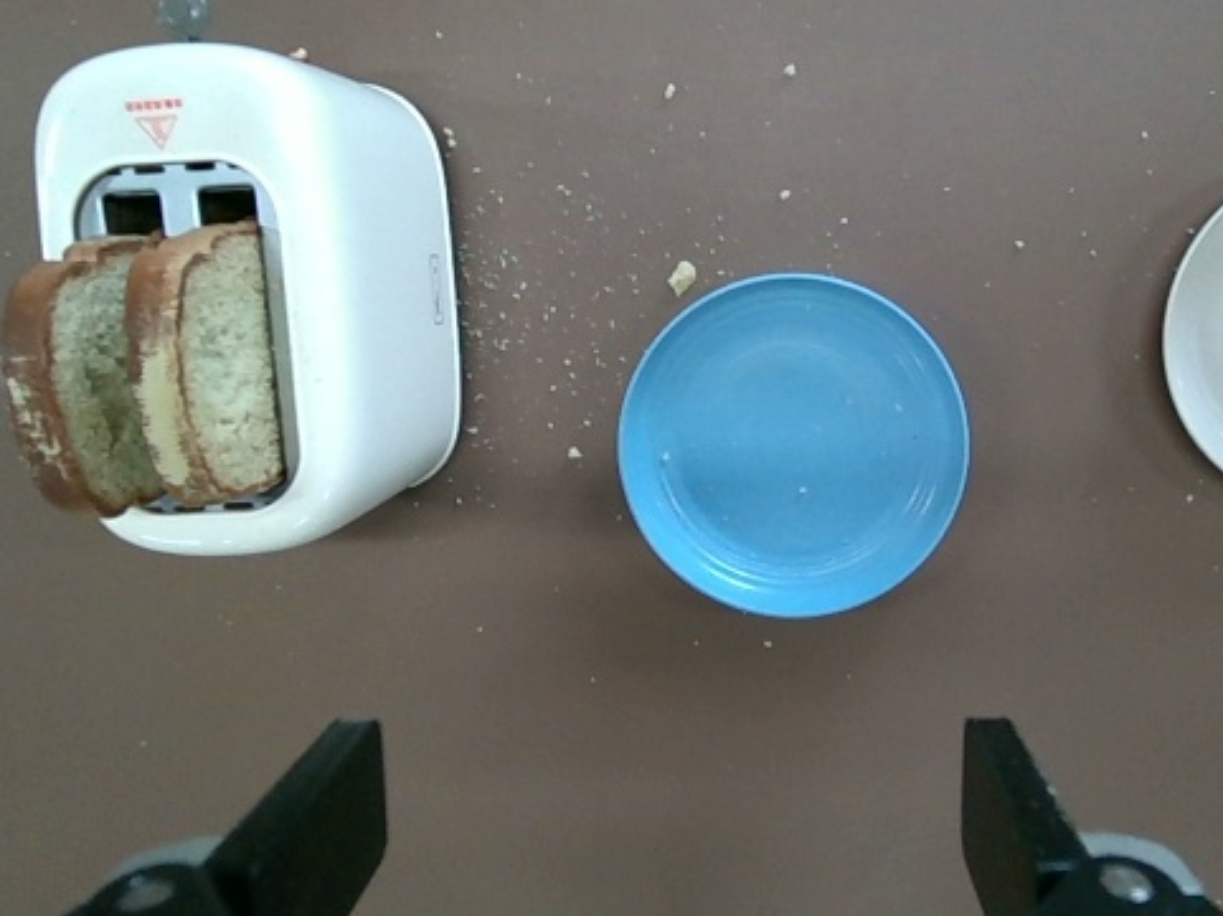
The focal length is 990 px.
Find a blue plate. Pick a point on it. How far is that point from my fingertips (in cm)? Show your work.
Where the fingertips would meet: pixel (677, 740), depth ≈ 16.4 cm
Blue plate: pixel (795, 419), depth ≈ 57.0 cm
Ahead = object depth - fingertip depth = 57.0 - 16.4 = 40.6 cm
Right of the fingertips ≈ 4.3 cm
Down from the fingertips ≈ -3.3 cm
Distance = √(ahead² + right² + down²) = √(40.6² + 4.3² + (-3.3)²) = 41.0 cm
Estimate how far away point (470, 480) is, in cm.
58.6
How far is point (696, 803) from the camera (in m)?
0.607
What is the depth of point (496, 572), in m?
0.592
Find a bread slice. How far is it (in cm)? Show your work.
Pixel: (199, 300)
Opposite edges: (189, 235), (217, 500)
Span in pixels = √((217 - 189)² + (500 - 235)²) = 266 px
True span ≈ 10.1 cm
Depth = focal length · true span / span in pixels = 990 · 10.1 / 266 = 37.6 cm
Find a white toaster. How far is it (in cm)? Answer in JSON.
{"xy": [168, 140], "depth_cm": 40.6}
